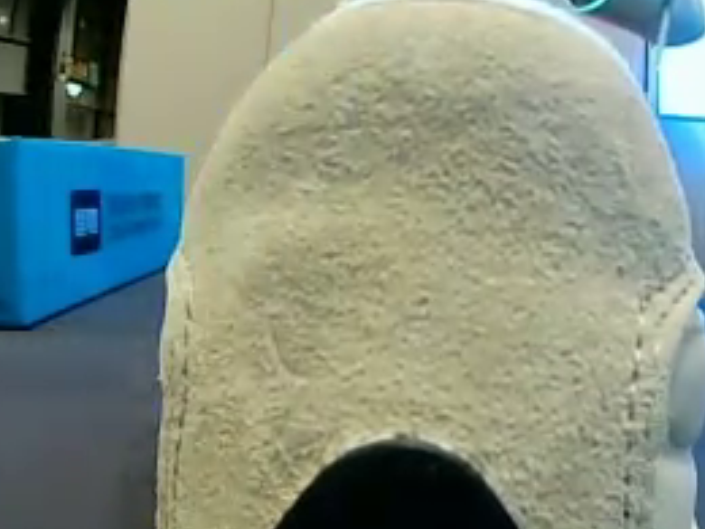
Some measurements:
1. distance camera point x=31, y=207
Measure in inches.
Approximately 15 inches.
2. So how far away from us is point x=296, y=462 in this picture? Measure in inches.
Approximately 2 inches.
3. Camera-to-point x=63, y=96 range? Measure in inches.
Approximately 217 inches.
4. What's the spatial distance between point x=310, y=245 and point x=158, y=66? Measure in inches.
Approximately 111 inches.
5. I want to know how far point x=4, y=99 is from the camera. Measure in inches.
Approximately 201 inches.
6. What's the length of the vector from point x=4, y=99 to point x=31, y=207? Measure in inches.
Approximately 241 inches.
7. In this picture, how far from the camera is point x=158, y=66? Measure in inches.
Approximately 100 inches.
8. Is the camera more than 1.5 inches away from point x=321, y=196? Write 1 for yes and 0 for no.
1
